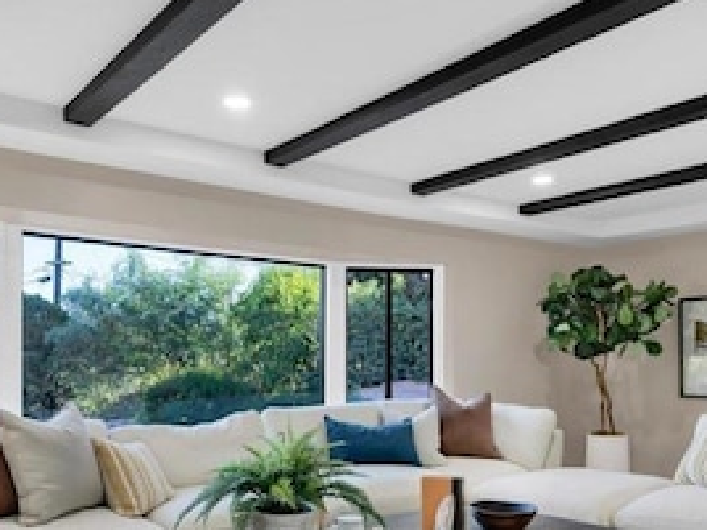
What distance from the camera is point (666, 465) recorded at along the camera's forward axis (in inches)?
241

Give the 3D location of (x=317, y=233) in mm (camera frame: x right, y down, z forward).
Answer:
(-256, -194, 5356)

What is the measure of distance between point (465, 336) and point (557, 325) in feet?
2.51

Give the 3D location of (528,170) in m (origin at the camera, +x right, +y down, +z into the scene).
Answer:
(1.13, -0.58, 4.93)

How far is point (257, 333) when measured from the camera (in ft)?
17.2

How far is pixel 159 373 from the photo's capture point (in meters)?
4.76

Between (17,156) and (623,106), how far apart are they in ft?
10.3

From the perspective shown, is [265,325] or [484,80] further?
[265,325]

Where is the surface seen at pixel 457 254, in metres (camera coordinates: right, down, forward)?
(0.85, -0.05, 6.12)

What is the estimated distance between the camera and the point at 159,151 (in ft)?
13.6

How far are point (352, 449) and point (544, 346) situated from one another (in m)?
2.71

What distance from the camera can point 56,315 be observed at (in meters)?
4.36

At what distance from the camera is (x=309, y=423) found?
14.9 feet

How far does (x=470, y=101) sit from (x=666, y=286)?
303 cm

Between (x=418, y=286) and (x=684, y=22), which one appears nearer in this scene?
(x=684, y=22)

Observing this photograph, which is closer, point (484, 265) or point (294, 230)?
point (294, 230)

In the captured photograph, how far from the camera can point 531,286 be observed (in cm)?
660

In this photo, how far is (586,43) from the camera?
3.12 m

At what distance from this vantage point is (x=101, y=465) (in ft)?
10.9

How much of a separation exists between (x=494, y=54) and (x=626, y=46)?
0.52 meters

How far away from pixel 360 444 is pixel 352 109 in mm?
2039

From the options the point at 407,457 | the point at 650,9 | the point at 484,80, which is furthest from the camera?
the point at 407,457

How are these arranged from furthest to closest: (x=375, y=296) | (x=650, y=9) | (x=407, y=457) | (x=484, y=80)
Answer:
(x=375, y=296)
(x=407, y=457)
(x=484, y=80)
(x=650, y=9)
